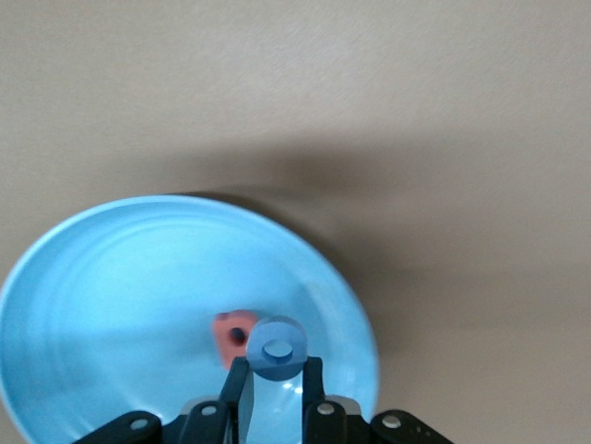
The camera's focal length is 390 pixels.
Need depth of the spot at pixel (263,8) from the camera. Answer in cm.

17.6 cm.

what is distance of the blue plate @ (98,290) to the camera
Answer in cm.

20.6 cm.

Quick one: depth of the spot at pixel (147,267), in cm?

20.3 cm.

